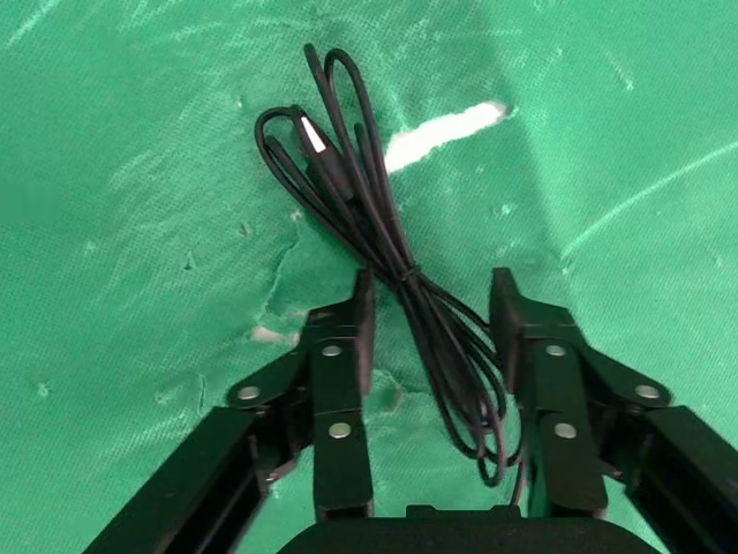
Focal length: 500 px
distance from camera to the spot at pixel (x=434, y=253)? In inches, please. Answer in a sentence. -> From where the picture was taken, the spot at pixel (x=434, y=253) is about 6.7 inches away.
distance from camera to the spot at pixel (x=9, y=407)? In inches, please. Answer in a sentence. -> From where the picture was taken, the spot at pixel (x=9, y=407) is about 6.3 inches away.
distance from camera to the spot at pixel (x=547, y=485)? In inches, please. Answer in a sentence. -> From where the picture was taken, the spot at pixel (x=547, y=485) is about 3.4 inches away.
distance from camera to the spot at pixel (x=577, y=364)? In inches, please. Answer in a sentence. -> From where the picture was taken, the spot at pixel (x=577, y=364) is about 4.6 inches away.
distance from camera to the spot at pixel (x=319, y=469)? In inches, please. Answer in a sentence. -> From where the picture was taken, the spot at pixel (x=319, y=469) is about 3.6 inches away.
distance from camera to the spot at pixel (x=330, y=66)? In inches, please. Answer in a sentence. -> From where the picture was taken, the spot at pixel (x=330, y=66) is about 6.3 inches away.
